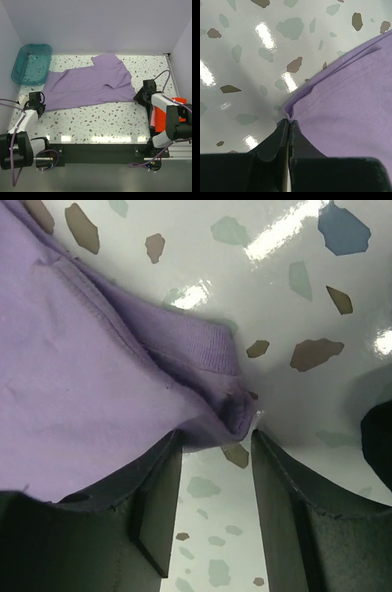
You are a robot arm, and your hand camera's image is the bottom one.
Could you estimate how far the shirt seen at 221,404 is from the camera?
approx. 14 centimeters
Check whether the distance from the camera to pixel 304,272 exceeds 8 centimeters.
yes
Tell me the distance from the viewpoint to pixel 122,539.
approx. 6 centimeters
